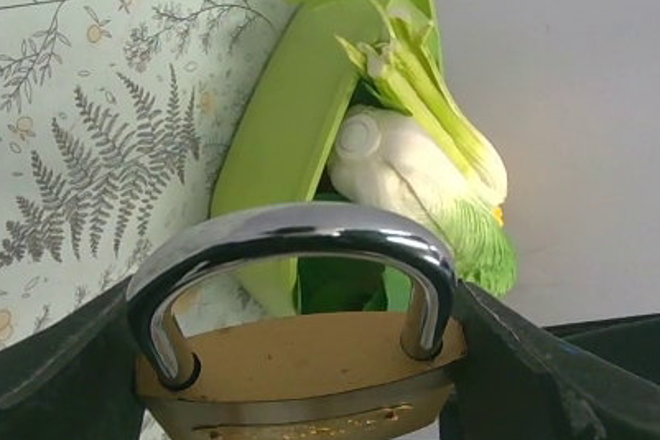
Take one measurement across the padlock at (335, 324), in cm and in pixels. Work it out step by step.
Physical span ≈ 5.4 cm
Opposite edges: (142, 348), (449, 311)
Span in pixels = sqrt((449 - 142)^2 + (348 - 311)^2) = 309 px
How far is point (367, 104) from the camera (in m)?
0.415
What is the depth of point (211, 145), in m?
0.421
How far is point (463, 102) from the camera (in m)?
0.735
